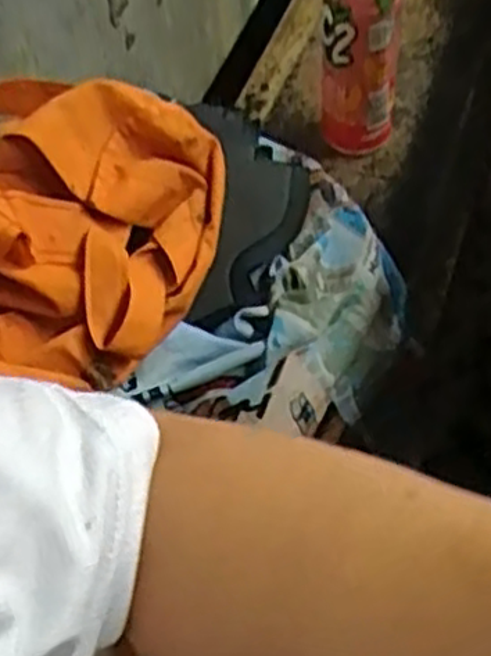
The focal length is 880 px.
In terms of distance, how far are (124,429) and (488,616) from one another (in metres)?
0.114

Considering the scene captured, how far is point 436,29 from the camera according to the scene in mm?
892

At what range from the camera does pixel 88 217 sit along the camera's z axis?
0.507 meters

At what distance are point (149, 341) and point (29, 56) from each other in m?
0.361

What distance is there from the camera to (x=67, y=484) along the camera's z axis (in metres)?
0.225

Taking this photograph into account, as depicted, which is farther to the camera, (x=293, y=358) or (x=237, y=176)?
(x=237, y=176)

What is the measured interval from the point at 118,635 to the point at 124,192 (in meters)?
0.309

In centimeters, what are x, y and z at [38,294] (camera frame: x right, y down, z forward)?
(-10.9, -1.6, 47.9)

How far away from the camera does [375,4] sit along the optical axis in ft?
2.255

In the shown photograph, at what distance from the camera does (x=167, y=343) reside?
1.737 feet

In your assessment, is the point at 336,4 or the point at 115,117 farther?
the point at 336,4

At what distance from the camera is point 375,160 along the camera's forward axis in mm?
788

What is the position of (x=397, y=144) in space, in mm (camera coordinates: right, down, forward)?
(134, -158, 799)

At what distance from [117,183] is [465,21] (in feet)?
1.711

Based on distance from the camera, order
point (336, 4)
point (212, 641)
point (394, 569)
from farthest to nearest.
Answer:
point (336, 4) → point (212, 641) → point (394, 569)

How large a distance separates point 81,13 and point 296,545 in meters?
0.663

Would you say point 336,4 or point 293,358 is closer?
point 293,358

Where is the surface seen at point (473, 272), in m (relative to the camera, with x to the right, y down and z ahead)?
(0.326, -0.077, 1.264)

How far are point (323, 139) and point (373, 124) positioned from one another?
0.056 meters

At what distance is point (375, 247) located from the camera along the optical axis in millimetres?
572

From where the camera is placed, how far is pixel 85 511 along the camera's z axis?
224 millimetres

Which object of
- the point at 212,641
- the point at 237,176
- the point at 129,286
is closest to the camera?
the point at 212,641

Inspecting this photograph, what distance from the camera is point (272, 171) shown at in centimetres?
58.7
